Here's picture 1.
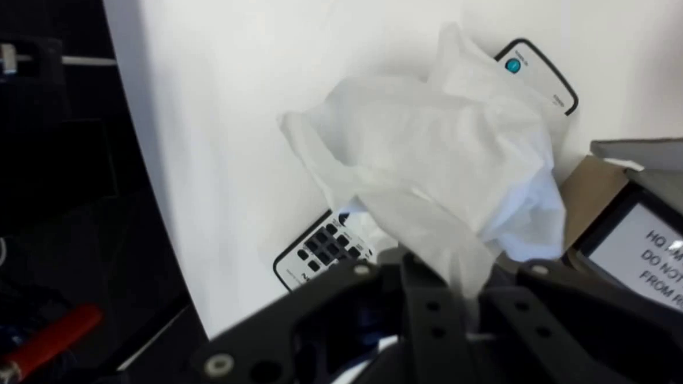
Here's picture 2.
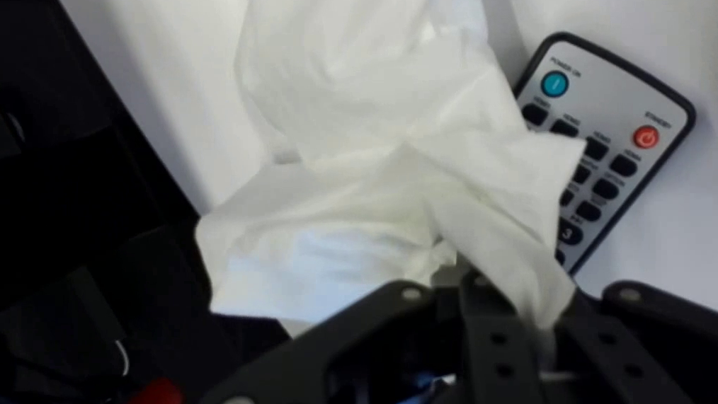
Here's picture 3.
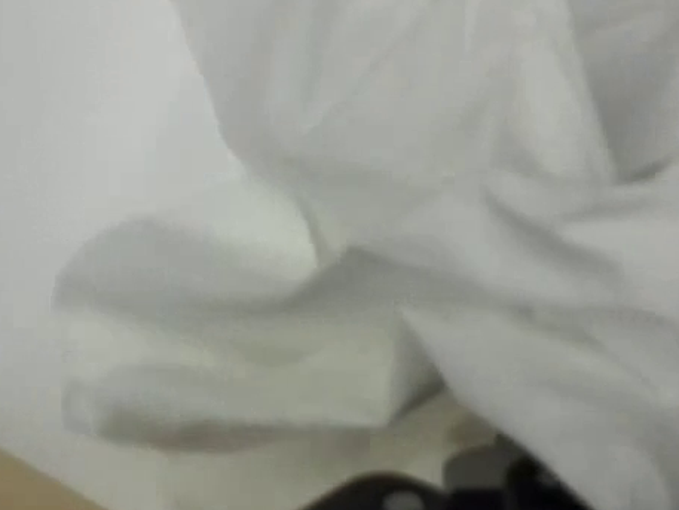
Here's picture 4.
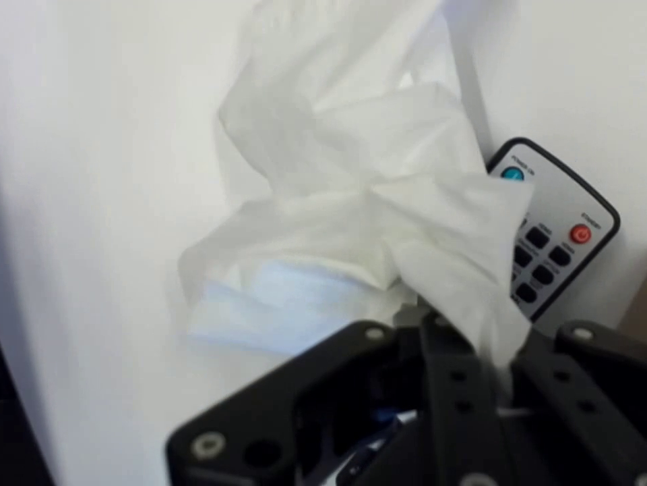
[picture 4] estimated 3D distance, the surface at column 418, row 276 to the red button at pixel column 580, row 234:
10 cm
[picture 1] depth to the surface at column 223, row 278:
31 cm
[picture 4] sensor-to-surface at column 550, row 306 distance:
19 cm
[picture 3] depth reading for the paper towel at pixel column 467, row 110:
16 cm
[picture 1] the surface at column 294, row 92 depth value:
27 cm
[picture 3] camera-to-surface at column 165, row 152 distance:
22 cm
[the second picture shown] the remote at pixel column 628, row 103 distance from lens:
16 cm
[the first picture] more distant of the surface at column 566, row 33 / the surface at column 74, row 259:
the surface at column 74, row 259
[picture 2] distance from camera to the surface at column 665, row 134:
16 cm
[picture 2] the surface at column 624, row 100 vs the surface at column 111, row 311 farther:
the surface at column 111, row 311
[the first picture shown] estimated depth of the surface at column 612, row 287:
11 cm
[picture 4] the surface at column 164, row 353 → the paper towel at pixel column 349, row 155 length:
13 cm
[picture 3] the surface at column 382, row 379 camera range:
15 cm
